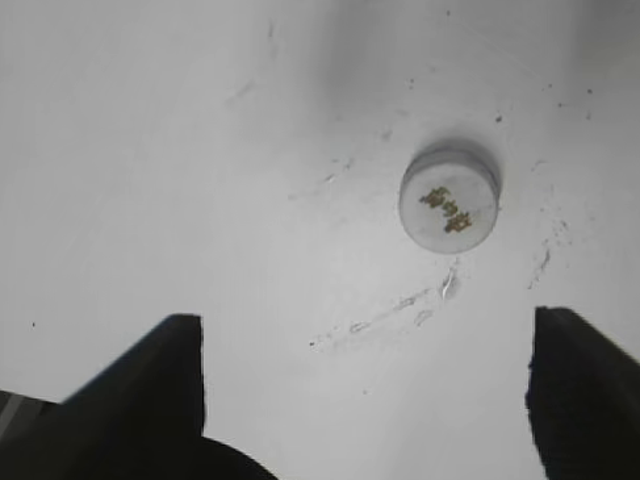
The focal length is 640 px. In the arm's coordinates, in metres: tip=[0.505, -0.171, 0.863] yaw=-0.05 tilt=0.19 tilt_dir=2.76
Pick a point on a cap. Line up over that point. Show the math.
Cap: at (450, 201)
Spot straight below the gripper: (408, 224)
Gap right in the image ≈ 0.012 m
Gap up in the image ≈ 0.008 m
Image right, in the arm's axes = (cos(yaw), sin(yaw)) = (cos(-0.05), sin(-0.05)) = (0.999, -0.050)
Image up, in the arm's axes = (-sin(yaw), cos(yaw)) = (0.050, 0.999)
Move = gap right · image right + gap up · image up = 0.012 · (0.999, -0.050) + 0.008 · (0.050, 0.999) = (0.012, 0.007) m
Target = tip + move = (0.505, -0.171) + (0.012, 0.007) = (0.517, -0.164) m
Distance to move = √(0.012² + 0.007²) = 0.014 m
Lined up before moving (within 0.02 m)? 0.014 < 0.02, so yes
